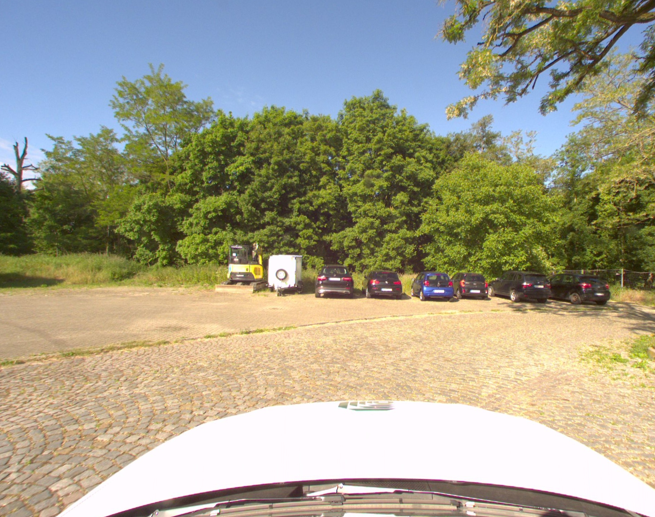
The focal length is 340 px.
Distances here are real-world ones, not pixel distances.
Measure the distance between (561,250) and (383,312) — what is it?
34465mm

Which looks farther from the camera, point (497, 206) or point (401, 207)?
point (401, 207)

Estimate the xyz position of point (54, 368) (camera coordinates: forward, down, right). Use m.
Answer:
(5.27, 1.59, -3.91)

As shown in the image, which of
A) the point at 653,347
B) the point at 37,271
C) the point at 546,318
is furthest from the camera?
the point at 37,271

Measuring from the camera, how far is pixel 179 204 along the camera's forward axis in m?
29.9

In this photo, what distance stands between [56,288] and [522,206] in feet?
94.6

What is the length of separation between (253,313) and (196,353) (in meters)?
5.12

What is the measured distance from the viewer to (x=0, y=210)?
98.5 feet

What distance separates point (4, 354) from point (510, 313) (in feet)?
44.4

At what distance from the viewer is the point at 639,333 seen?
858 cm

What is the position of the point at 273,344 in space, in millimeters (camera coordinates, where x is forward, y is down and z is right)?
(6546, 1624, -1004)

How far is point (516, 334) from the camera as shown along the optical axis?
308 inches

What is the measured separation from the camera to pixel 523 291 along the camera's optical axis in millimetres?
16599

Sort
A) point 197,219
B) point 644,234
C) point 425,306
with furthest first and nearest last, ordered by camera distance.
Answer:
point 644,234, point 197,219, point 425,306

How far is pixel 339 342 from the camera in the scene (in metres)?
6.75

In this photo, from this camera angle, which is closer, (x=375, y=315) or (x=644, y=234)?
(x=375, y=315)

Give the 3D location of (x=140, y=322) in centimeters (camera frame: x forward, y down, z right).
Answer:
(947, 169, -491)

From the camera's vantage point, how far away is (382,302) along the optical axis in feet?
48.9

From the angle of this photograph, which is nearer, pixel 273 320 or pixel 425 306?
pixel 273 320

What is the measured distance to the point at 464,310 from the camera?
1278 cm

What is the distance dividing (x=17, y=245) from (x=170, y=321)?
2959cm

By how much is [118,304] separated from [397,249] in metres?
21.1

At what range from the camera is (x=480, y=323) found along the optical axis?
9.57 metres
